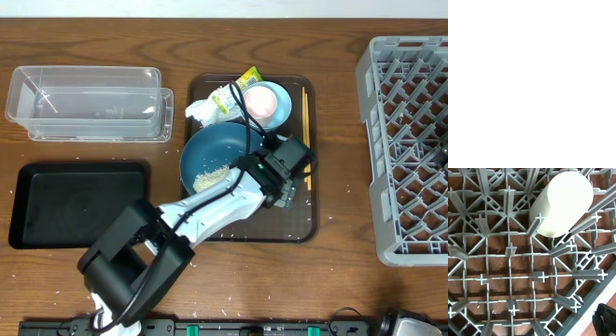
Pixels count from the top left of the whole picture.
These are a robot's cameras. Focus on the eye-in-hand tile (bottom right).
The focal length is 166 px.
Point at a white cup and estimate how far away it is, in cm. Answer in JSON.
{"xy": [562, 203], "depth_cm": 19.5}
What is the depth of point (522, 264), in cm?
29.3
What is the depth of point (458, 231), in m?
0.289
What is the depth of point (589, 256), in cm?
28.9
